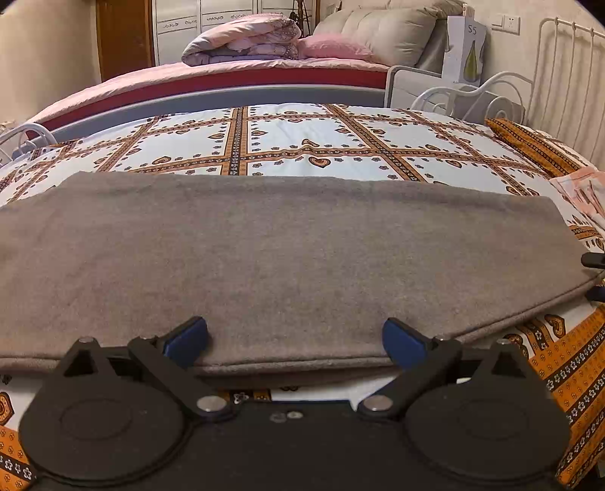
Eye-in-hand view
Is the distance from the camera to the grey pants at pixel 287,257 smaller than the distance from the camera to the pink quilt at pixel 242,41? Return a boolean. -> True
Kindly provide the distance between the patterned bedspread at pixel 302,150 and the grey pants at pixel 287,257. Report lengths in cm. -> 20.3 cm
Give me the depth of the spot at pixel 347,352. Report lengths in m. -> 0.126 m
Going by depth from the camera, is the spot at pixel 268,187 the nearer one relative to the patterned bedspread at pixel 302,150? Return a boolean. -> True
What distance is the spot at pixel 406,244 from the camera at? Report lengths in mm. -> 186 mm
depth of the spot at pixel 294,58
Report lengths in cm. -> 105.5 cm
